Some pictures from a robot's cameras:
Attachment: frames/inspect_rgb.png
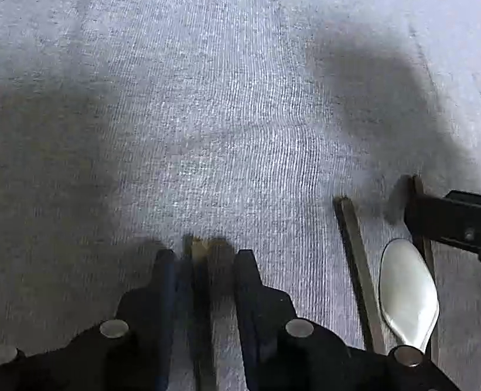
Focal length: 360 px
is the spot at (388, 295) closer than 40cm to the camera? yes
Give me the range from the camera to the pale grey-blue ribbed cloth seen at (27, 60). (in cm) 13.4cm
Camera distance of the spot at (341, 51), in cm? 19.2cm
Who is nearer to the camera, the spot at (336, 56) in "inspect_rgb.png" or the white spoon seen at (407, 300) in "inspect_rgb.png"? the white spoon seen at (407, 300) in "inspect_rgb.png"
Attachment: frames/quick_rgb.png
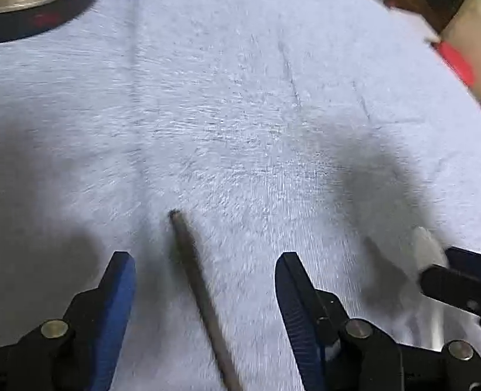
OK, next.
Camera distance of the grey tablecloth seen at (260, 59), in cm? 24.7cm
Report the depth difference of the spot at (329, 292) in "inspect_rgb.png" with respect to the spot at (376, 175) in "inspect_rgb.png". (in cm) -2.7cm
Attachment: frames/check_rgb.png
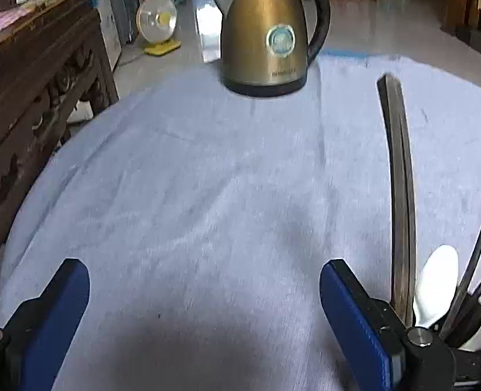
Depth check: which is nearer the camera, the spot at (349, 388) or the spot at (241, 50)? the spot at (349, 388)
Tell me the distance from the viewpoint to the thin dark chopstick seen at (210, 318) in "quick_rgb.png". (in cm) 15.8cm
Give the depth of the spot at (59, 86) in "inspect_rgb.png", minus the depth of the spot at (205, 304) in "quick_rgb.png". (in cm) -2.5cm
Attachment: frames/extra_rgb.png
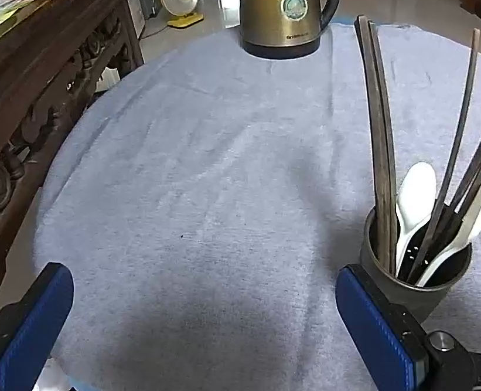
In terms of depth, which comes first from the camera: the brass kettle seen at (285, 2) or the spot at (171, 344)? the spot at (171, 344)
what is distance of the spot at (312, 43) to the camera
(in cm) 58.6cm
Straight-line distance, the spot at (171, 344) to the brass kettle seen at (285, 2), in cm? 52.9cm
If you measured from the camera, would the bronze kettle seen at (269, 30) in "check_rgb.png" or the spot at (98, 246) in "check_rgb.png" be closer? the spot at (98, 246) in "check_rgb.png"
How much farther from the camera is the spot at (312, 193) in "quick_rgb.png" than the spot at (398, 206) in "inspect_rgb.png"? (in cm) 4.5cm
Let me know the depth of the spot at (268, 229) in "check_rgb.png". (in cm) 35.1cm
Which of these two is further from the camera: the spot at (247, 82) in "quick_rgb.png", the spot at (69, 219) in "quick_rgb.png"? the spot at (247, 82) in "quick_rgb.png"
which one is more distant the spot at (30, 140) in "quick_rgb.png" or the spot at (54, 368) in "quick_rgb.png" the spot at (30, 140) in "quick_rgb.png"
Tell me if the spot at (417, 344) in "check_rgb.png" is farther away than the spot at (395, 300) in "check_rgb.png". no
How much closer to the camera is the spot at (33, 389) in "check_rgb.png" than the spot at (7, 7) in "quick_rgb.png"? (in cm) 9.0cm
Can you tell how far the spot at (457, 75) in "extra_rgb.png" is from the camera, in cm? 50.5cm
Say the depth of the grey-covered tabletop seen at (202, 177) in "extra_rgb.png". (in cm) 39.1cm
